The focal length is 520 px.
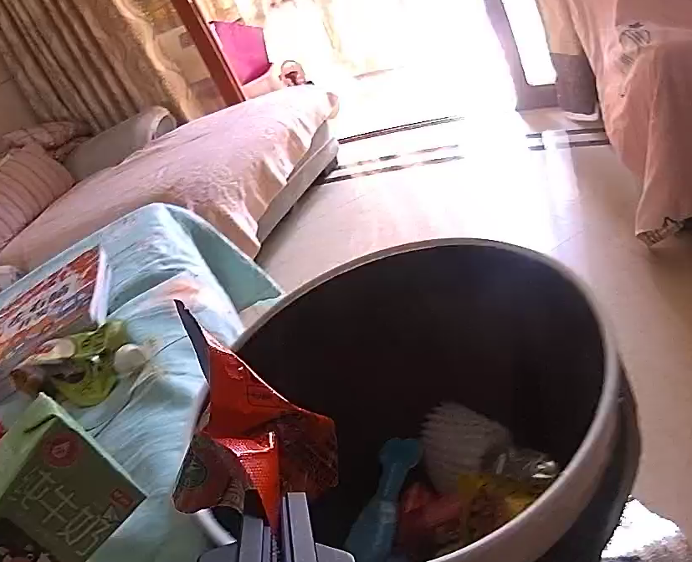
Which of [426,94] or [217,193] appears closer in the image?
[217,193]

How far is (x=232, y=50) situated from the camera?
10.341ft

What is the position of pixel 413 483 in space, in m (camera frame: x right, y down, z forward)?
(0.050, 0.137, 0.335)

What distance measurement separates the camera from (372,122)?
251.9 cm

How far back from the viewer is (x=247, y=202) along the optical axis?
149.4 cm

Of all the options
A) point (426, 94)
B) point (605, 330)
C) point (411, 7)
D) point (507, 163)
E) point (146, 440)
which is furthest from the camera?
point (411, 7)

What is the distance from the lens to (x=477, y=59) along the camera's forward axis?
2.73 m

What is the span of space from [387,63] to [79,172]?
2162 millimetres

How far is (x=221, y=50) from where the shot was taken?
2.37 m

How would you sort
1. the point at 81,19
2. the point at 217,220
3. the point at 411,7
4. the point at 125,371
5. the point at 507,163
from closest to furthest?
the point at 125,371 → the point at 217,220 → the point at 507,163 → the point at 81,19 → the point at 411,7

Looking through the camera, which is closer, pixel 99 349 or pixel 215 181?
pixel 99 349

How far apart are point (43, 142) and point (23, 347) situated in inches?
98.18

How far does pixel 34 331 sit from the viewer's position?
432 millimetres

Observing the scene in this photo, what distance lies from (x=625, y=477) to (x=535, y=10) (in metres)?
2.12

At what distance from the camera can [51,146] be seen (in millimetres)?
2393

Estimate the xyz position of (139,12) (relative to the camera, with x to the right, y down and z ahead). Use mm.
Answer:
(-951, -1395, 2183)

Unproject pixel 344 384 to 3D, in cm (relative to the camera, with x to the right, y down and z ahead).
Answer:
(-0.1, 6.4, 31.8)

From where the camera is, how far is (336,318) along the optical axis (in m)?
0.31

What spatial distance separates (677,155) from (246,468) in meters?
1.05

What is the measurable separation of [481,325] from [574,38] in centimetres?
176.4

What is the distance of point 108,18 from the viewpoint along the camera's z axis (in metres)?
2.15

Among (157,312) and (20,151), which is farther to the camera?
(20,151)

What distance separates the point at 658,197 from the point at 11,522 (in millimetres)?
1100
